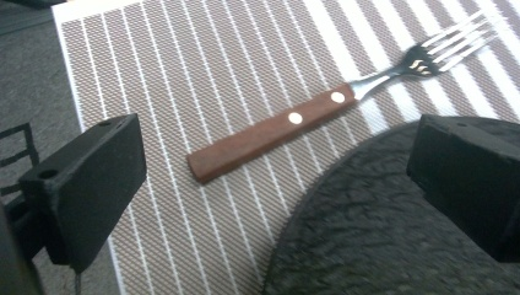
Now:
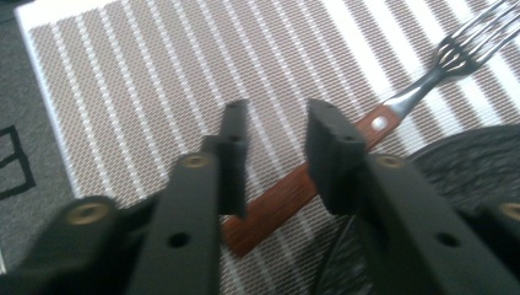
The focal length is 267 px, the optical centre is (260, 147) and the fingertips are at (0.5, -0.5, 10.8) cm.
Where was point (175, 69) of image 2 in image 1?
[179, 55]
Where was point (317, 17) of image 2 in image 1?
[301, 19]
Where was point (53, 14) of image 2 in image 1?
[82, 11]
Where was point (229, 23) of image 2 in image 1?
[226, 21]
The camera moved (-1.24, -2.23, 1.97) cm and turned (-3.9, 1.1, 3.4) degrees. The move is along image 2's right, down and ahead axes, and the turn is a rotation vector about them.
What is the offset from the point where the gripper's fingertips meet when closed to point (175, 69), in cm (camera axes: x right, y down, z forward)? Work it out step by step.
Same point in image 1: (179, 55)
Lens distortion: small
Corrected for the turn = (179, 55) rotated by (3.9, -1.1, -3.4) degrees = (165, 39)
Shift in y = 39 - 69 = -30 px
Pixels from centre = 39 - 147 = -108 px
Depth = (focal length · move down - pixels from centre · move ahead) / shift = (267 · (-2.23) - (-108) · 1.97) / (-30) = (-595.41 - (-212.76)) / (-30) = -382.65 / (-30) = 12.8 cm
Right of the camera = (x - centre x) · depth / focal length = (175 - 260) · 12.8 / 267 = -4.1 cm
Down from the camera = (y - centre y) · depth / focal length = (69 - 147) · 12.8 / 267 = -3.7 cm
From the fingertips = (right, down, depth) - fingertips = (-4.1, -3.7, 12.8) - (0.5, -0.5, 10.8) = (-4.6, -3.2, 2.0) cm
Would closing now pinch that exact spot? no
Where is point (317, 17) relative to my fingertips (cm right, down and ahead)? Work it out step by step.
Same point in image 1: (301, 19)
Lens distortion: small
Corrected for the turn = (301, 19) rotated by (3.9, -1.1, -3.4) degrees = (289, -6)
Shift in x = 289 - 317 = -28 px
Pixels from centre = 289 - 260 = 29 px
Depth = (focal length · move right - pixels from centre · move ahead) / shift = (267 · (-1.24) - 29 · 1.97) / (-28) = (-331.08 - 57.13) / (-28) = -388.21 / (-28) = 13.9 cm
Right of the camera = (x - centre x) · depth / focal length = (317 - 260) · 13.9 / 267 = 3.0 cm
Down from the camera = (y - centre y) · depth / focal length = (17 - 147) · 13.9 / 267 = -6.8 cm
From the fingertips = (right, down, depth) - fingertips = (3.0, -6.8, 13.9) - (0.5, -0.5, 10.8) = (2.5, -6.3, 3.1) cm
Would closing now pinch that exact spot? no
